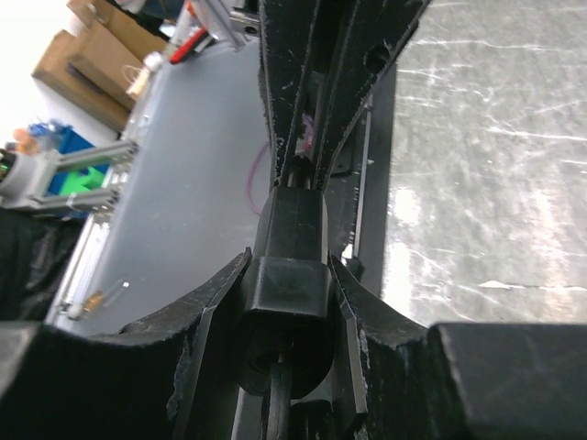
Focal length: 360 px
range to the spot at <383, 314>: 85 mm
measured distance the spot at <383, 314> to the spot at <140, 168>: 751 mm
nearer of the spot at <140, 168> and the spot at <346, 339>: the spot at <346, 339>
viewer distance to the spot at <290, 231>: 103 mm
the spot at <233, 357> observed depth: 101 mm
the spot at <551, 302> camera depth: 335 mm
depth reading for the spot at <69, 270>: 698 mm
